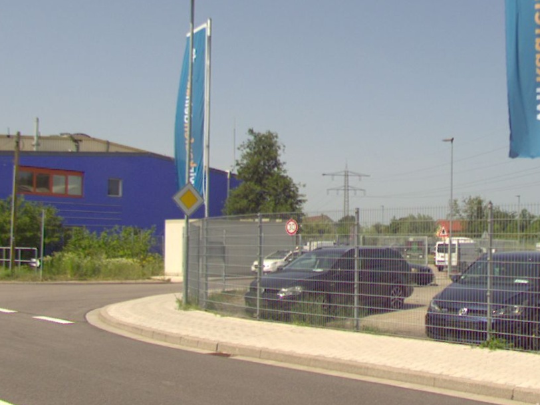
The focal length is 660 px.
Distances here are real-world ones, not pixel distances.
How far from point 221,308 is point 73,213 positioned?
97.4 feet

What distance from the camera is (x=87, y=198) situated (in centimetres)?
4390

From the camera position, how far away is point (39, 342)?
11.4 m

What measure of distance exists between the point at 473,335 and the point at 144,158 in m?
39.2

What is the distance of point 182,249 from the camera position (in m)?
34.8

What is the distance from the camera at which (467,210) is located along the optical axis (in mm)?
9724

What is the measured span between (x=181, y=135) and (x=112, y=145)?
116 feet

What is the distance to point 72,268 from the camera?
32455 millimetres

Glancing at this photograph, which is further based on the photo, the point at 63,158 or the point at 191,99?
the point at 63,158

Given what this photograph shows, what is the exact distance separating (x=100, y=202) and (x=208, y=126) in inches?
1061

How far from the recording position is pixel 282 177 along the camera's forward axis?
48.6 metres

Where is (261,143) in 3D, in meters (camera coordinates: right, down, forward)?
(-0.46, -4.10, 48.73)

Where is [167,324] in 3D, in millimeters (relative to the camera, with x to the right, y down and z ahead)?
(-1946, 2297, 13104)

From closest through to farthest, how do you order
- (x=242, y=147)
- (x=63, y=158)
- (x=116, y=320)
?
(x=116, y=320)
(x=63, y=158)
(x=242, y=147)

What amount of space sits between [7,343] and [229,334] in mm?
3504

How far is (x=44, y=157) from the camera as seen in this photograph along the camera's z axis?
138 feet

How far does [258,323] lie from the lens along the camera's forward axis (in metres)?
12.6

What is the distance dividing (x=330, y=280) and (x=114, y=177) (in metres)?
35.7

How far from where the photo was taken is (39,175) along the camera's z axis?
42.0 m

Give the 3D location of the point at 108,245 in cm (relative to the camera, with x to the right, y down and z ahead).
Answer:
(-923, 242, 3963)

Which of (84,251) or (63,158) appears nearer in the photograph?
(84,251)

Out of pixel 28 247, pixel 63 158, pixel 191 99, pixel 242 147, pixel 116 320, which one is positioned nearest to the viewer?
pixel 116 320

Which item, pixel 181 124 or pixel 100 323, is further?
pixel 181 124
